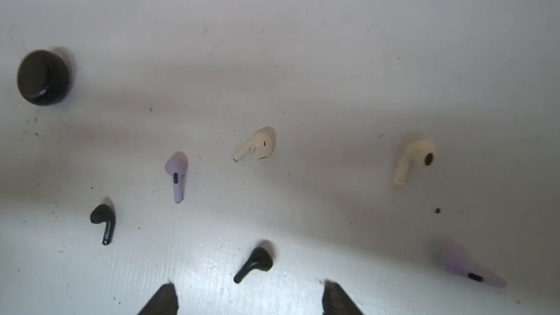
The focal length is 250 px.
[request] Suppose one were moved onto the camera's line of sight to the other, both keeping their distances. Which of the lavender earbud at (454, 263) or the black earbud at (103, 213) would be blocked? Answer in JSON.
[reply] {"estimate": "the black earbud"}
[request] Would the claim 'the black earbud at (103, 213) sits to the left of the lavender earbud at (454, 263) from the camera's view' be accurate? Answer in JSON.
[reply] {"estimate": "yes"}
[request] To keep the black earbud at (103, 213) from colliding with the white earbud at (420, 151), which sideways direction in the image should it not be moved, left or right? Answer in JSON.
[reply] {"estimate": "right"}
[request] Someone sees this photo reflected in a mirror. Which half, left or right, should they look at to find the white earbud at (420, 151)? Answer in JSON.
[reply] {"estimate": "left"}
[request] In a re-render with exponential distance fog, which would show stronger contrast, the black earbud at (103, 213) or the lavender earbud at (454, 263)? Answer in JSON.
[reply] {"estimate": "the lavender earbud"}
